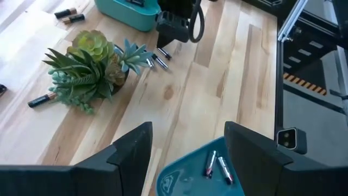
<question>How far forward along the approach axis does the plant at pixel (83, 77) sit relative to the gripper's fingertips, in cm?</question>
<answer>13.6 cm</answer>
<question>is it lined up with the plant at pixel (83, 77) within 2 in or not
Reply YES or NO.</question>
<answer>NO</answer>
